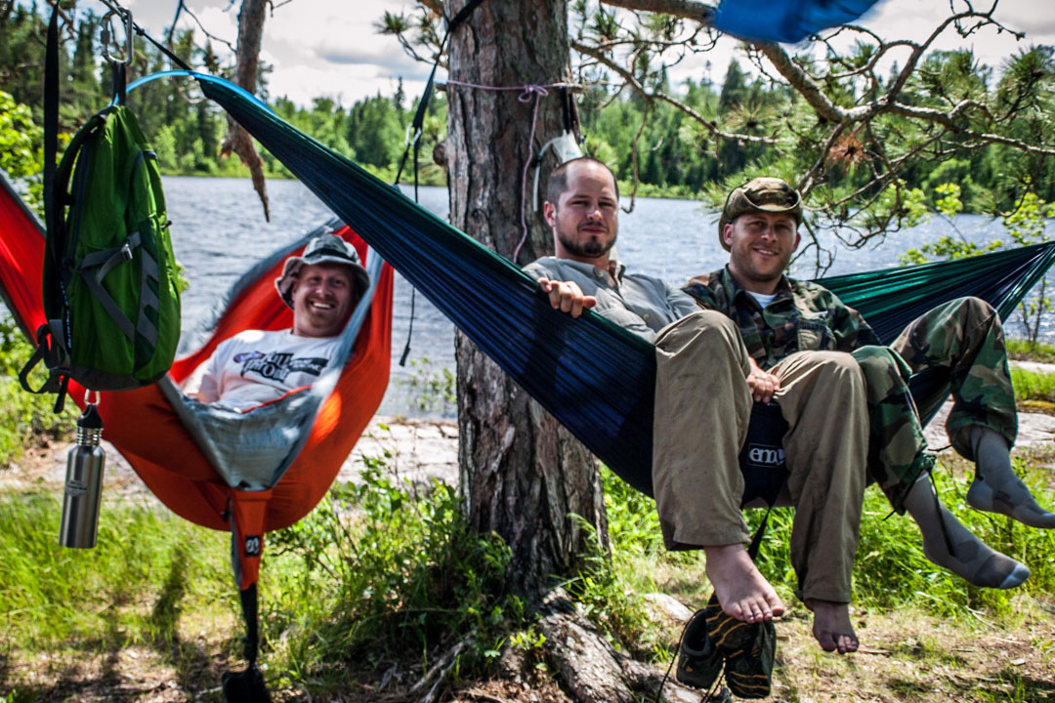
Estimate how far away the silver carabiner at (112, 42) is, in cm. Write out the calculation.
Edge pixels: (118, 8), (116, 64)
Real size ≈ 10.4 cm
Size in pixels = √((118 - 116)² + (64 - 8)²) = 56 px
Focal length ≈ 820 px
Distance from the camera = focal length · real size / size in pixels = 820 · 10.4 / 56 = 152.3 cm
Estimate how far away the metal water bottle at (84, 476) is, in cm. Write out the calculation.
Edge pixels: (91, 403), (77, 548)
Real size ≈ 28.0 cm
Size in pixels = √((91 - 77)² + (548 - 403)²) = 146 px
Distance from the camera = focal length · real size / size in pixels = 820 · 28.0 / 146 = 157.3 cm
